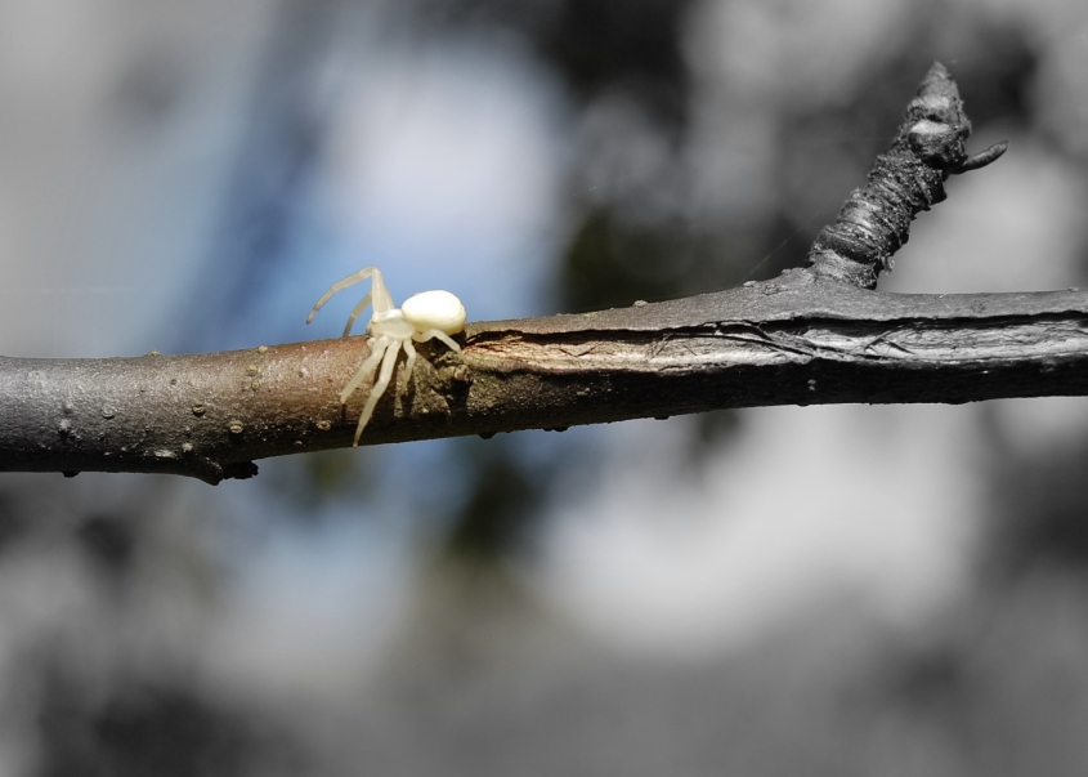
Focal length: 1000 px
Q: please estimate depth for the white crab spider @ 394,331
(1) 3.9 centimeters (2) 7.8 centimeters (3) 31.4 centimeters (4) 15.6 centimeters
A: (2)
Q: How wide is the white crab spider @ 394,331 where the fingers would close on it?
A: 1.1 centimeters.
